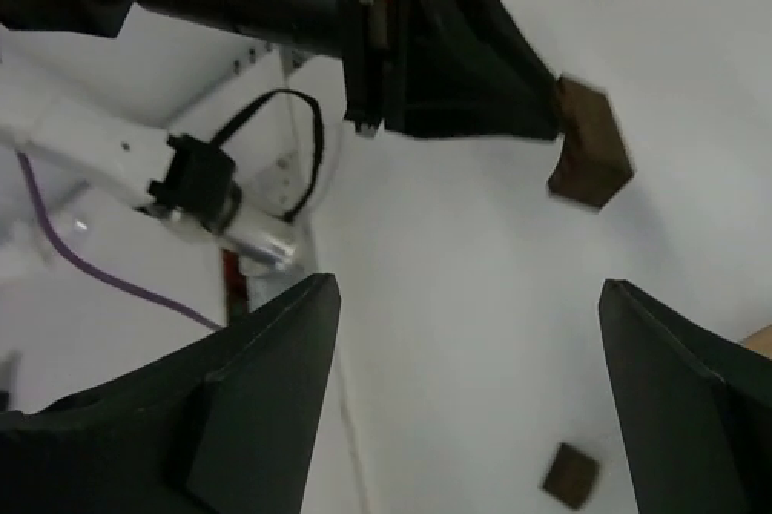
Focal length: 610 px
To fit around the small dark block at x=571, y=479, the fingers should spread 3 cm.
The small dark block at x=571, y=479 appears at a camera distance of 40 cm.
